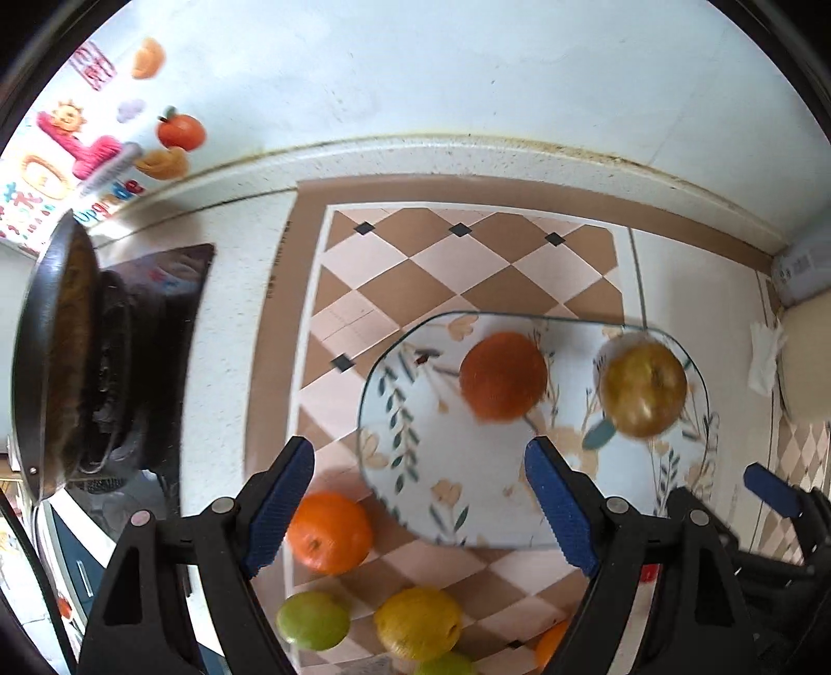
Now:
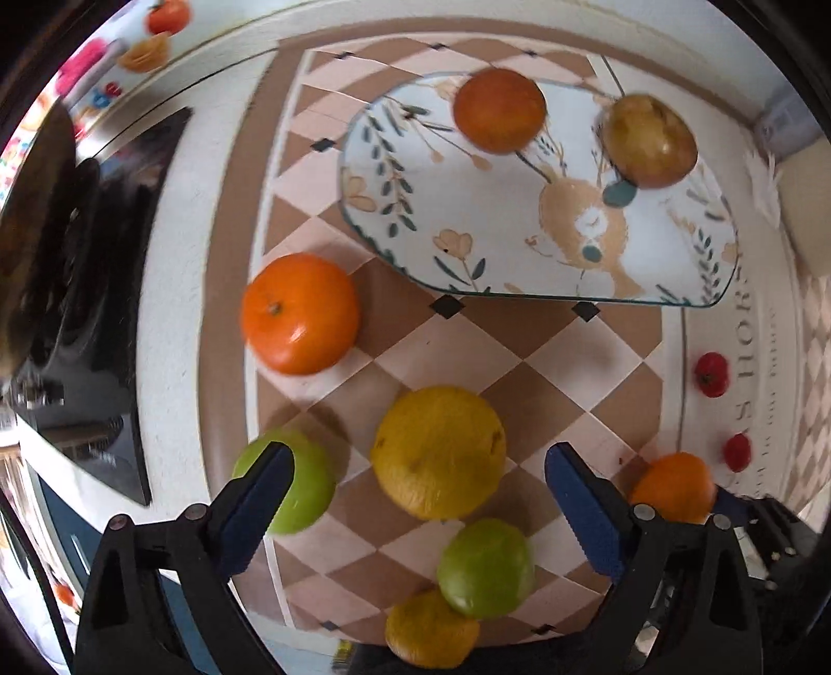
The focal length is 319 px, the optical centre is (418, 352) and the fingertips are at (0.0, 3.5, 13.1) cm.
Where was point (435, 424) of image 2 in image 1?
[415, 624]
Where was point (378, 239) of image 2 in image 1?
[387, 498]
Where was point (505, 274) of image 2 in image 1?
[480, 526]
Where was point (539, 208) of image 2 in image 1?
[521, 460]
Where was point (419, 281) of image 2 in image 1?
[415, 532]
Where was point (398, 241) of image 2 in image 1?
[403, 495]
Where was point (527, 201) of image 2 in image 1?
[513, 454]
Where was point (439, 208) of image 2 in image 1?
[439, 459]
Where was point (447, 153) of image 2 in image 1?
[452, 403]
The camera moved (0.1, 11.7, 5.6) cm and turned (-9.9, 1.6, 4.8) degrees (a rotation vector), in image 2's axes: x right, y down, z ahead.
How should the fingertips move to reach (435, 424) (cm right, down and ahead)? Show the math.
In image 1: (415, 624)
Lens distortion: too large to triangulate
Depth by eye ≈ 12.2 cm
Right of the camera = (x - centre x) * depth / focal length = (435 - 418) * 12.2 / 319 = 0.7 cm
Down from the camera = (y - centre y) * depth / focal length = (424 - 352) * 12.2 / 319 = 2.8 cm
From the fingertips = (right, down, depth) - fingertips = (0.7, 2.8, 12.2) - (0.0, 3.5, 13.1) = (0.7, -0.7, -0.9) cm
If I closed now, would that point be between the fingertips? yes
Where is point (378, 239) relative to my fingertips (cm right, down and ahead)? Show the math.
In image 1: (387, 498)
Lens distortion: too large to triangulate
Depth by eye ≈ 14.9 cm
Right of the camera ≈ -1.9 cm
Down from the camera ≈ -5.6 cm
From the fingertips = (right, down, depth) - fingertips = (-1.9, -5.6, 14.9) - (0.0, 3.5, 13.1) = (-1.9, -9.1, 1.8) cm
If I closed now, would that point be between the fingertips? no
